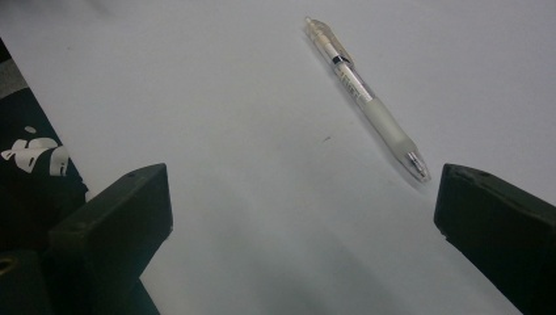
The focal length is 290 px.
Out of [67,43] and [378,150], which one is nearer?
[378,150]

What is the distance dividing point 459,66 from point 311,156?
0.405 ft

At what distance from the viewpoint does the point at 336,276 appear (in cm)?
13.0

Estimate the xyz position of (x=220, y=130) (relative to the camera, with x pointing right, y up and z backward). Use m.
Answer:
(-0.035, 0.016, -0.177)

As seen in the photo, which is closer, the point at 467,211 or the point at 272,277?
the point at 467,211

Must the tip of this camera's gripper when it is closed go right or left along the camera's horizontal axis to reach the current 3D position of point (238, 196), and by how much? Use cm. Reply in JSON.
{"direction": "left", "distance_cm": 3.0}

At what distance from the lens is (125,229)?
0.068 meters

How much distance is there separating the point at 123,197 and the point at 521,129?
0.201 m

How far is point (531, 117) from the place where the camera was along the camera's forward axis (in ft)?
0.543

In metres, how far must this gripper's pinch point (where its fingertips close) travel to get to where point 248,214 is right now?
0.049

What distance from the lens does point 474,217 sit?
0.080 meters

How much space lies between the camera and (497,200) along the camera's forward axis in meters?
0.072

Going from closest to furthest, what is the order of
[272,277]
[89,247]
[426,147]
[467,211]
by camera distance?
[89,247]
[467,211]
[272,277]
[426,147]

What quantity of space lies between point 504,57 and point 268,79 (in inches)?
6.34

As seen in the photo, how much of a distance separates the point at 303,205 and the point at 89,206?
0.332ft

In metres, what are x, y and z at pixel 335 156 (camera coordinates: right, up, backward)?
(0.033, 0.000, -0.162)

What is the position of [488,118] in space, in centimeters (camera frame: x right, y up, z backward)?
(12.5, 2.3, -16.7)

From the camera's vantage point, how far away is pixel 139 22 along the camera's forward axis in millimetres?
244

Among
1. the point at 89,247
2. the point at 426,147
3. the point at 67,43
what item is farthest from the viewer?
the point at 67,43

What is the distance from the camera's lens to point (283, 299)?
0.126 m

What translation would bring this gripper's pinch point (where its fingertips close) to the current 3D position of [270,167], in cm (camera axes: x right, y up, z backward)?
(-1.3, 0.1, -4.9)

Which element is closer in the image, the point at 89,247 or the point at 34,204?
the point at 89,247

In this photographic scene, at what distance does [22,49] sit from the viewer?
0.236 meters

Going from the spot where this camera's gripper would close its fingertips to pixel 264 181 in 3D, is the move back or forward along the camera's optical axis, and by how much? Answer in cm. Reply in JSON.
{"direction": "forward", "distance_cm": 4.4}

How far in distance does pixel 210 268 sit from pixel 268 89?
0.116 metres

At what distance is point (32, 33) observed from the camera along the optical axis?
0.811 ft

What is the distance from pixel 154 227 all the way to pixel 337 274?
8.6cm
